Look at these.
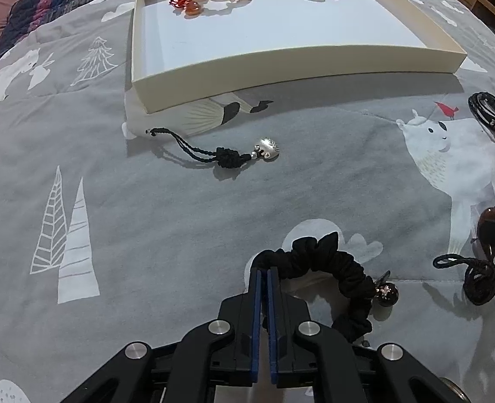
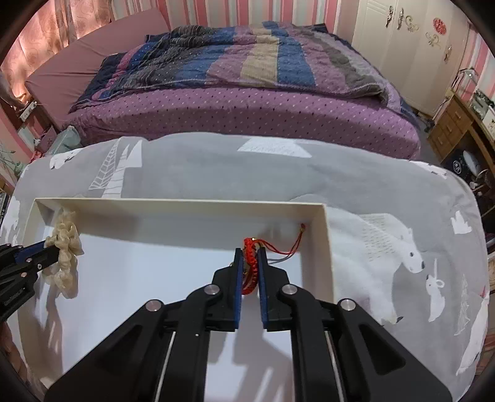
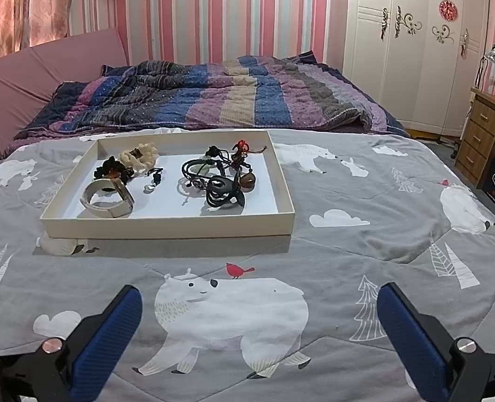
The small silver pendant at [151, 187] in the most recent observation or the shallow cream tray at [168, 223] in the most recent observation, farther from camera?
small silver pendant

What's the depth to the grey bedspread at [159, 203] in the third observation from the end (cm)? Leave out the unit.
15.3

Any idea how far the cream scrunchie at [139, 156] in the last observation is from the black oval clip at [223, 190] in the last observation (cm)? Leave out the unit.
19.5

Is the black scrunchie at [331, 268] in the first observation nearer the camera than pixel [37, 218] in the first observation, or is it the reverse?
black scrunchie at [331, 268] in the first observation

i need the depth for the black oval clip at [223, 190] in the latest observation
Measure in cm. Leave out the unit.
37.6

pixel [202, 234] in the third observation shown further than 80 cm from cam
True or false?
False.

